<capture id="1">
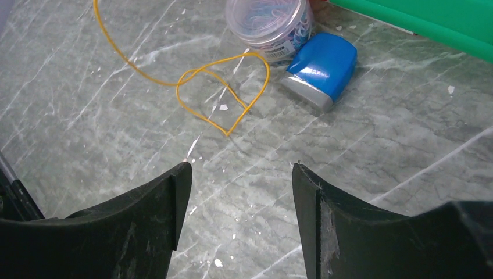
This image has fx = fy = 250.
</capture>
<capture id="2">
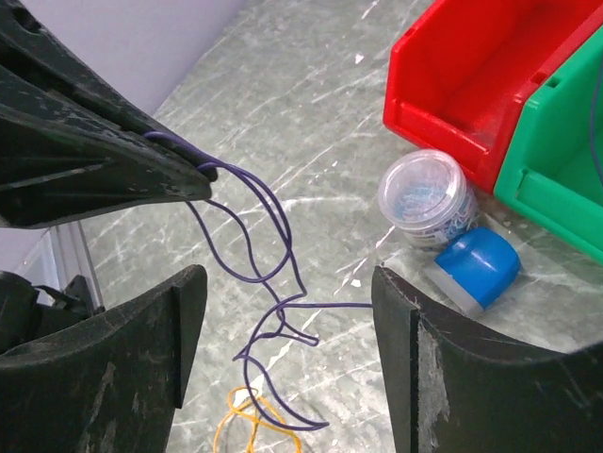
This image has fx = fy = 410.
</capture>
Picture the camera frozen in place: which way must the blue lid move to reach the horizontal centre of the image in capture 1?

left

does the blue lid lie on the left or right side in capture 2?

right

